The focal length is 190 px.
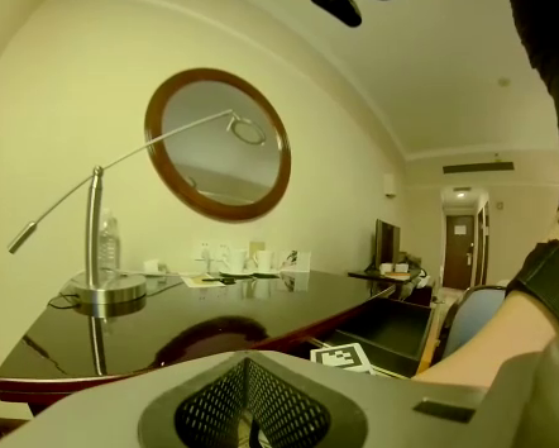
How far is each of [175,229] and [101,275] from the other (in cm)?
37.2

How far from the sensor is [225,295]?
457mm

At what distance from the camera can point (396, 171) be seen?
2983 millimetres

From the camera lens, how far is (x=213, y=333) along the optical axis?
0.253 meters

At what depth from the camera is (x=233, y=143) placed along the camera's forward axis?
2.956ft

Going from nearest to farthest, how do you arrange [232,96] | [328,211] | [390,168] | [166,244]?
1. [166,244]
2. [232,96]
3. [328,211]
4. [390,168]

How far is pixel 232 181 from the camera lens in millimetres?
878

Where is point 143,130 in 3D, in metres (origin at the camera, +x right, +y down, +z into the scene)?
(-0.508, -0.388, 0.614)

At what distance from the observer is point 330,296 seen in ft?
1.826

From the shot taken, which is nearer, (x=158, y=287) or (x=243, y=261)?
(x=158, y=287)

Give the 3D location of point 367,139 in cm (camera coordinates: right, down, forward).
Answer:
(101.8, -97.3, 214.4)

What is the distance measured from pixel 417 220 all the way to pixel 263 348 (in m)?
4.223

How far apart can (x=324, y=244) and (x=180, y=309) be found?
1.171m

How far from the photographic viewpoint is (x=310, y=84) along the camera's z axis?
4.716 feet

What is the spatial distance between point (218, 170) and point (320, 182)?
79.0cm

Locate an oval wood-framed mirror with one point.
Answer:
(220, 143)

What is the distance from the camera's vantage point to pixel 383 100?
2395 mm

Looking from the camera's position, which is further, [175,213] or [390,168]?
[390,168]
